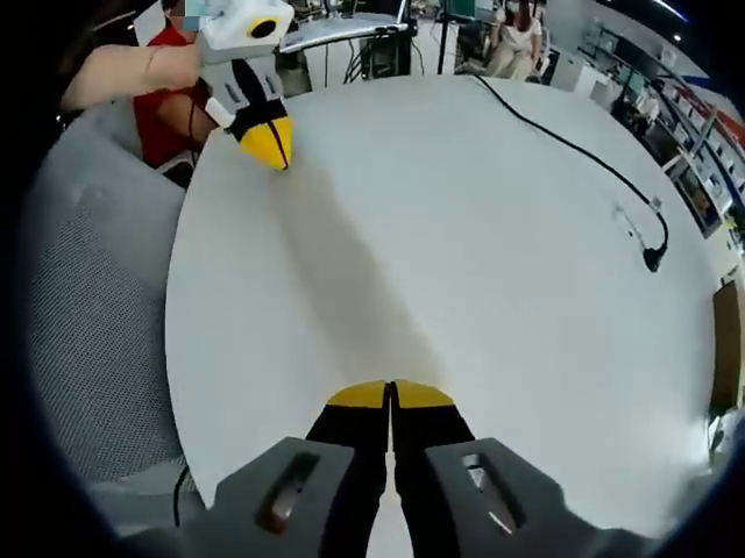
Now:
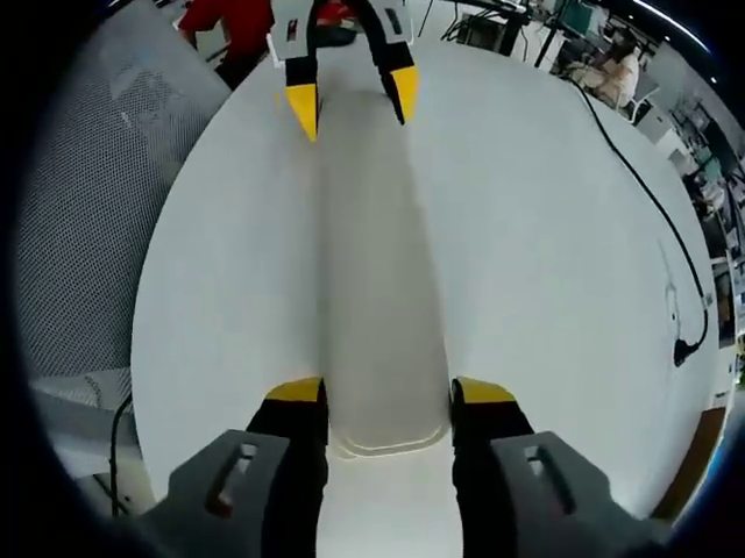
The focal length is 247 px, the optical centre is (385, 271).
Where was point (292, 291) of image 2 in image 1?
[295, 334]
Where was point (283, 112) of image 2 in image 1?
[237, 199]
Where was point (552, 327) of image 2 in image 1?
[501, 290]
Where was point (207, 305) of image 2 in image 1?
[234, 368]
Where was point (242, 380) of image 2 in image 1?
[280, 414]
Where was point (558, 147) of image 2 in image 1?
[465, 143]
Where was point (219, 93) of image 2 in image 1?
[174, 198]
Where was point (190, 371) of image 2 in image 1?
[236, 424]
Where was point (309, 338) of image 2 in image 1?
[318, 363]
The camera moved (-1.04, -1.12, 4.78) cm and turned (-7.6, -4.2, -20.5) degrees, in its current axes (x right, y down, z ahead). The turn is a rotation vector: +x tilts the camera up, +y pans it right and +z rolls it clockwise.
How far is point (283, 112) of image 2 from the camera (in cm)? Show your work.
In image 1: (237, 199)
Lens distortion: too large to triangulate
Depth by eye: about 19.2 cm
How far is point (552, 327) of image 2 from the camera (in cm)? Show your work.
In image 1: (501, 290)
Lens distortion: too large to triangulate
Depth by eye: about 13.6 cm
